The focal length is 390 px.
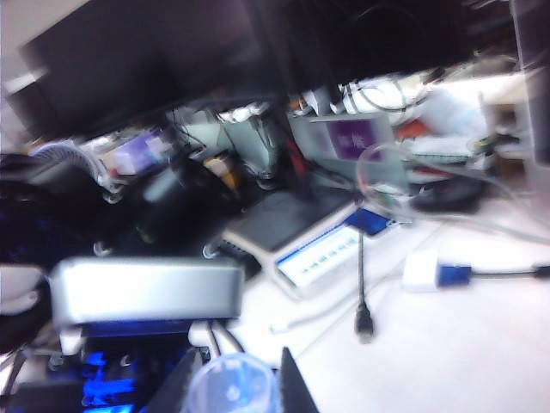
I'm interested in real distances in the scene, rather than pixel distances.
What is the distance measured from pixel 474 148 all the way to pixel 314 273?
31.6 cm

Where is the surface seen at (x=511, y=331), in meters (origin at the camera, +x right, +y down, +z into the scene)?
(0.228, 0.124, 0.385)

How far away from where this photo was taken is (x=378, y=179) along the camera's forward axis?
0.719 metres

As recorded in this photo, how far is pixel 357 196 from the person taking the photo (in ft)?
2.466

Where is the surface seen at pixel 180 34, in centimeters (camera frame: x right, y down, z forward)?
(-19.1, -32.6, 75.1)

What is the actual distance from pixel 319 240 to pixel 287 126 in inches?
9.19

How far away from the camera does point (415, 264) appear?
1.652ft

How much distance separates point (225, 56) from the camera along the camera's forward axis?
2.113 feet

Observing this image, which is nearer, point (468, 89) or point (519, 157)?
point (519, 157)

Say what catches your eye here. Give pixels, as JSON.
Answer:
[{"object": "lid", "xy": [232, 388]}]

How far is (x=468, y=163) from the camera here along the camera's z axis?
0.601m

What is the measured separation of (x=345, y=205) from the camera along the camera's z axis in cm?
74.6

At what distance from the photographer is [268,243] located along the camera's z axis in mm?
719

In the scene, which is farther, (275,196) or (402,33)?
(275,196)

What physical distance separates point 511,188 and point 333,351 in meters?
0.359

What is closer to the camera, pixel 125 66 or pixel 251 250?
pixel 251 250

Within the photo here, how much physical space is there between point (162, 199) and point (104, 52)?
933mm

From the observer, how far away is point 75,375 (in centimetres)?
18.7
